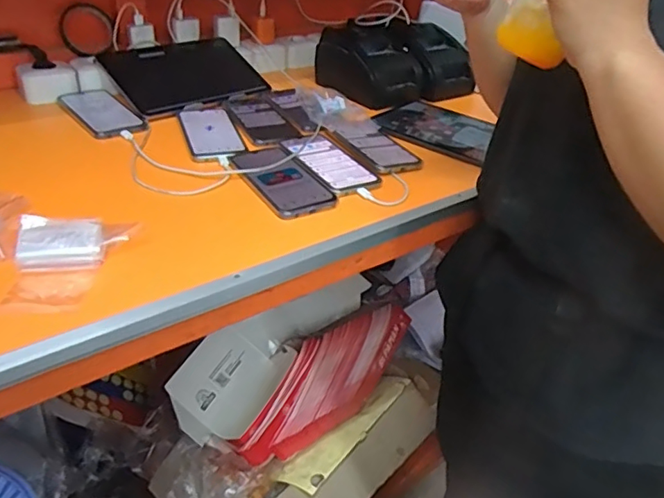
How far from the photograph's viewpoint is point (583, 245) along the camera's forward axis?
0.49m

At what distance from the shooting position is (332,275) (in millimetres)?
610

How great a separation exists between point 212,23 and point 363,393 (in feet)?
2.55

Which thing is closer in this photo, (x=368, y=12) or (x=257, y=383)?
(x=257, y=383)

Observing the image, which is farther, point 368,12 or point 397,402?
point 368,12

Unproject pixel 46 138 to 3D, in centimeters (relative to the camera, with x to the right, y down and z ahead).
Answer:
(-41.9, -16.2, 78.7)

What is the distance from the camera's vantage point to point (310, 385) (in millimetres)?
958

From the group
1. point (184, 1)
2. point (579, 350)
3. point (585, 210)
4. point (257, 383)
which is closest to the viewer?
point (585, 210)

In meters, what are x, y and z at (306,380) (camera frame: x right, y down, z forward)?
(-0.046, 0.234, 0.959)

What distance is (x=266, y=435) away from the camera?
89.4 centimetres

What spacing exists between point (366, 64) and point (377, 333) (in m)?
0.51

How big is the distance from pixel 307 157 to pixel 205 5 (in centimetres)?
46.5

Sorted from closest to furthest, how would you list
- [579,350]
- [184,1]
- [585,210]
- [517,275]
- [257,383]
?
[585,210] → [579,350] → [517,275] → [184,1] → [257,383]

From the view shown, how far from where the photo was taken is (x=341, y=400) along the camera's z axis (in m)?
0.98

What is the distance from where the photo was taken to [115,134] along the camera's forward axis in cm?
79.0

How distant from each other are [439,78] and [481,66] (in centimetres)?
42.1

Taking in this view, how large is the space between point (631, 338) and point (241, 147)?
54.0 centimetres

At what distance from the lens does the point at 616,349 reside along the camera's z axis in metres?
0.52

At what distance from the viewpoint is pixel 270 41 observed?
1107mm

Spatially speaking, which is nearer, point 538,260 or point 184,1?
point 538,260

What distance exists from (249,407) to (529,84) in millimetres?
766

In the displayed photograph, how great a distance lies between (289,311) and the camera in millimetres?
1121

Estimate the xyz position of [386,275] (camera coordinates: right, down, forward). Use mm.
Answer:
(144, 69, 1427)
